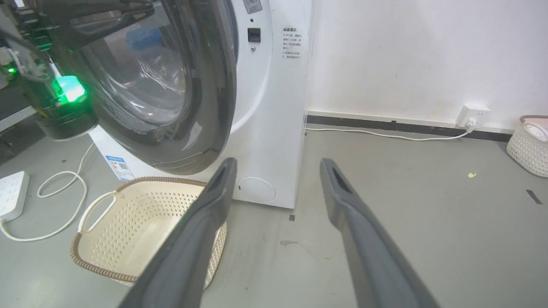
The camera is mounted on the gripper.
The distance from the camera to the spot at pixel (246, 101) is 0.442 m.
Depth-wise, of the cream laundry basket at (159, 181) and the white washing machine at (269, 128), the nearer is the white washing machine.
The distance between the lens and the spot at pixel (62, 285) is 0.483 m.
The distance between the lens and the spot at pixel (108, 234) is 0.491 m.
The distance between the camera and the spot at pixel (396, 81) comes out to 0.843 m.
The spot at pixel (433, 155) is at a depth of 0.842 m.
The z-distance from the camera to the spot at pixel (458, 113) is 0.884 m.
